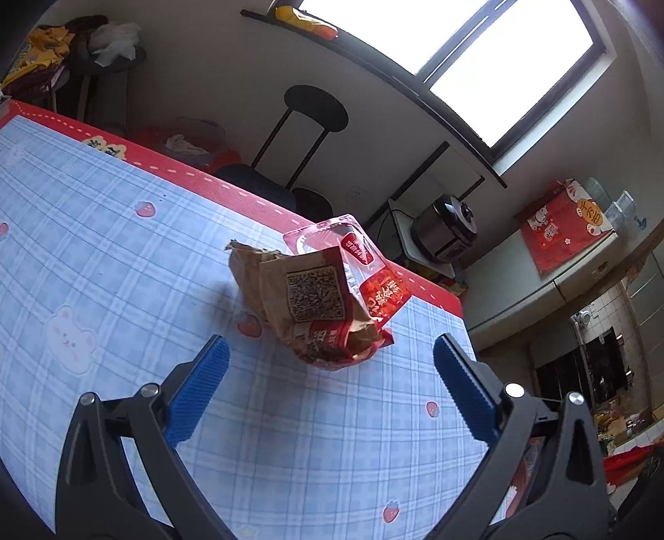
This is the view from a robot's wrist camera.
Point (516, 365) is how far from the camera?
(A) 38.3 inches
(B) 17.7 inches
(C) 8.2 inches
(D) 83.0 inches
D
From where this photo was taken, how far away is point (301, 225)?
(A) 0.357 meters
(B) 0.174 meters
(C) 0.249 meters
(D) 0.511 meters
A
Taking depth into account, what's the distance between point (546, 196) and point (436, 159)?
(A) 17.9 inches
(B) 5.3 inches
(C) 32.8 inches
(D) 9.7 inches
C
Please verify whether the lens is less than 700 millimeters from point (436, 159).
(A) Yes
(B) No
B
